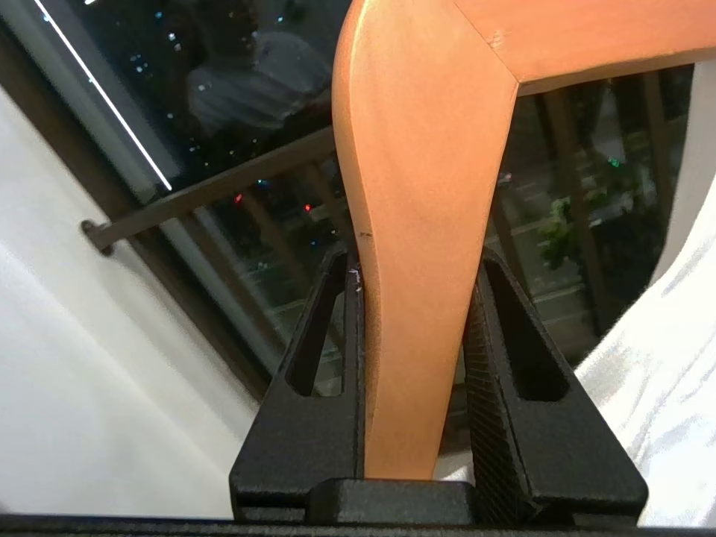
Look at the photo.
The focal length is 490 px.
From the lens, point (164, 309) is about 1052 millimetres away.
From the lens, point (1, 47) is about 812 millimetres away.
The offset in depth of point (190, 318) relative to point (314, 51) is 291 millimetres.
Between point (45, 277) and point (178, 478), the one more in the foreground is point (45, 277).
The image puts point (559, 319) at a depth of 947 millimetres.
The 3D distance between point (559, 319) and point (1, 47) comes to 1097 millimetres.
